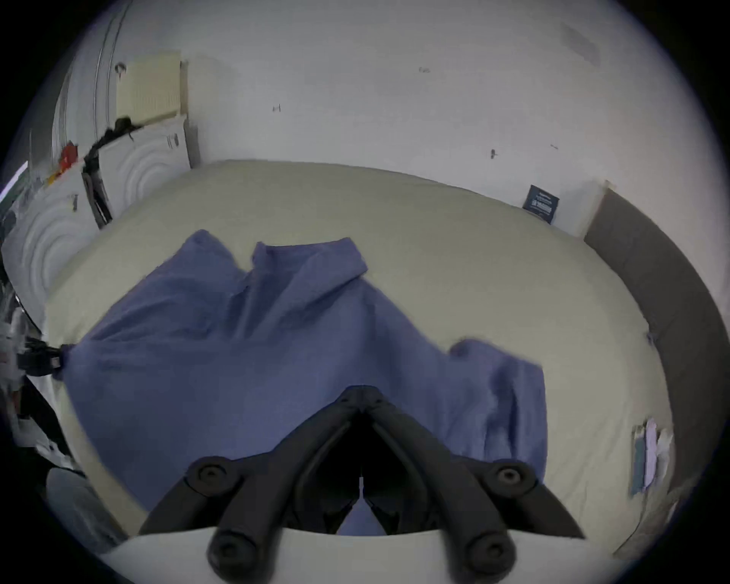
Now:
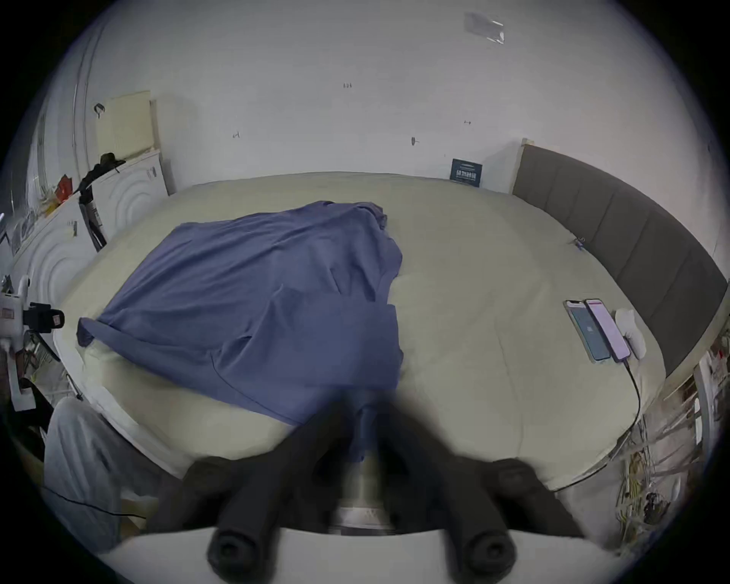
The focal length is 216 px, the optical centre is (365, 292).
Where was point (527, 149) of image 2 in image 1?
[608, 195]
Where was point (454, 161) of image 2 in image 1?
[532, 188]
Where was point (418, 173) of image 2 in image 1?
[490, 194]
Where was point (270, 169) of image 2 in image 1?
[314, 155]
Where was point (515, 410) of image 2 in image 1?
out of view
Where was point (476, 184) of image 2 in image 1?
[549, 219]
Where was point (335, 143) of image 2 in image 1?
[399, 138]
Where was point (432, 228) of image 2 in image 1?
[542, 312]
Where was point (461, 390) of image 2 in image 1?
out of view
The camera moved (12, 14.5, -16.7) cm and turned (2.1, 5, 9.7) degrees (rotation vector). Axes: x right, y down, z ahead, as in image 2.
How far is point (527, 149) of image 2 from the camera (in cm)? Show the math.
In image 1: (608, 195)
Lens distortion: too large to triangulate
Estimated depth ≈ 73.1 cm
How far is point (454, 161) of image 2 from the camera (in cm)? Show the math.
In image 1: (532, 188)
Lens distortion: too large to triangulate
Estimated depth ≈ 94.0 cm
